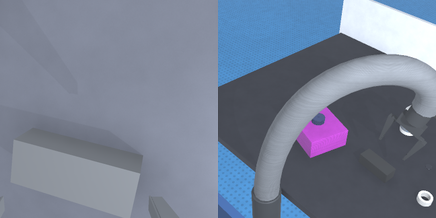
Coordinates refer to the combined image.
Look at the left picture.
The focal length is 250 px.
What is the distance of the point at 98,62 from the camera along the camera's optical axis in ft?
0.78

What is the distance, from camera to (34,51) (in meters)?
0.25

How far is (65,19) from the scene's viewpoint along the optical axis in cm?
23.4

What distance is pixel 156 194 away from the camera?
0.840ft

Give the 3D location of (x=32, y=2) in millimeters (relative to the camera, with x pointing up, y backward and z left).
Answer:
(104, -236, 74)

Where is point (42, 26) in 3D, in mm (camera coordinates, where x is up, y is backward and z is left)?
(81, -240, 65)

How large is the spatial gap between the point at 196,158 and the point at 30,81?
7.09 inches

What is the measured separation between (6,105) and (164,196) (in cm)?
19.3

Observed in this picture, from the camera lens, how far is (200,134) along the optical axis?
0.770 ft

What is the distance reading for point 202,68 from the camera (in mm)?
222

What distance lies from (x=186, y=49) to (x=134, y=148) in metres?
0.10

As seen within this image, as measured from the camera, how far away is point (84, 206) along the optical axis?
27.6cm

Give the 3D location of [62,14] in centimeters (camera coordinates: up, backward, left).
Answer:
(8.9, -23.4, 4.4)

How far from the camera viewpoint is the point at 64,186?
0.755 ft

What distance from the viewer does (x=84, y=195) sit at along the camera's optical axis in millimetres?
228
